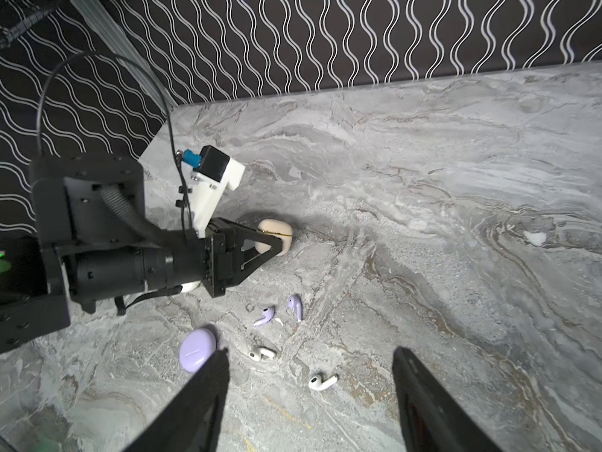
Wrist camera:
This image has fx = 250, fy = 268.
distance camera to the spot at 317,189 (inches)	17.1
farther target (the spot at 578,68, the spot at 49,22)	spot at 49,22
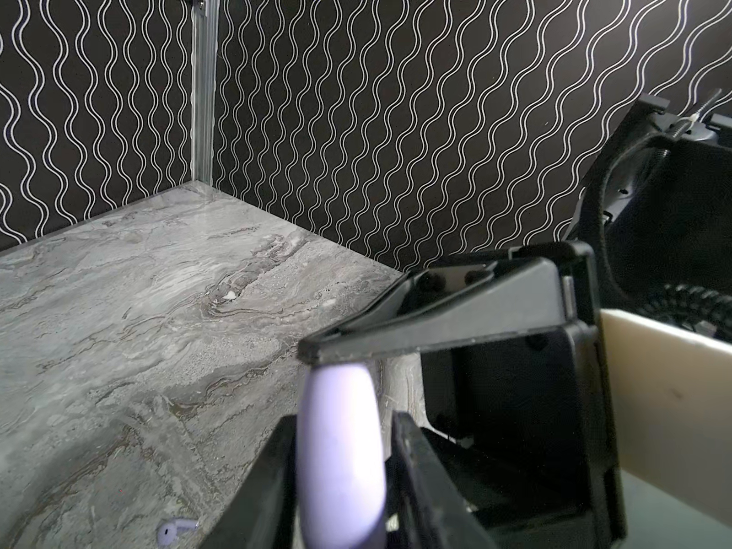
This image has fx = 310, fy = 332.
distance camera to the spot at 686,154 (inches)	5.3
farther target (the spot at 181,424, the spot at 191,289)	spot at 191,289
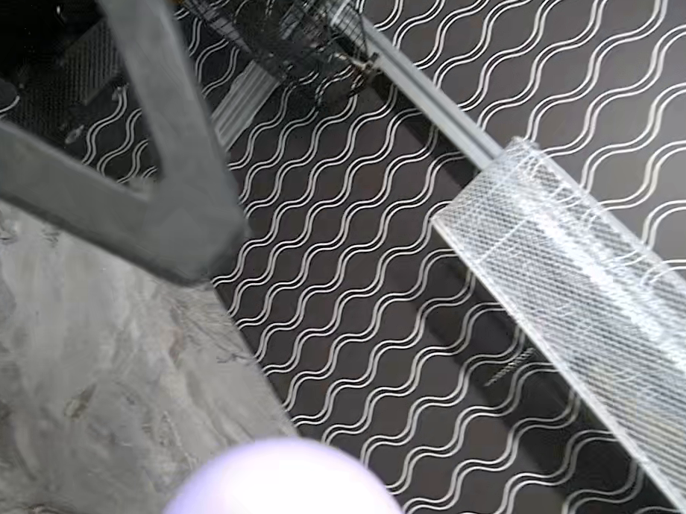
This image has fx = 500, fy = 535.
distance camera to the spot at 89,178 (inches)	2.7
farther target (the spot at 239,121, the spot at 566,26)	spot at 239,121
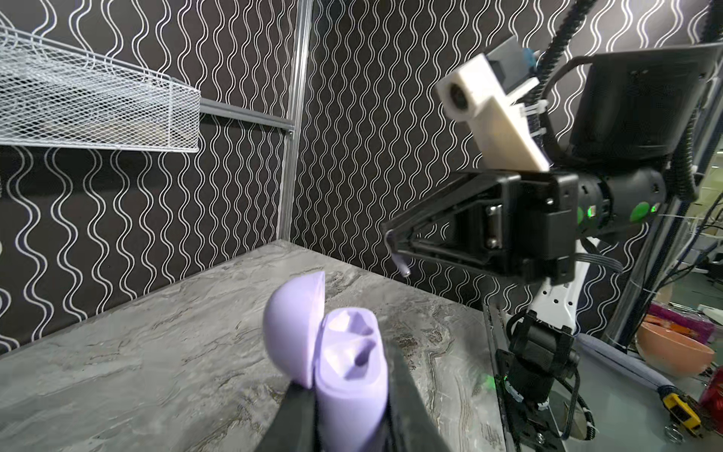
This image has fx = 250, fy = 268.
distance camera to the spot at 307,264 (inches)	31.7
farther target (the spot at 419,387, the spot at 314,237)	spot at 314,237
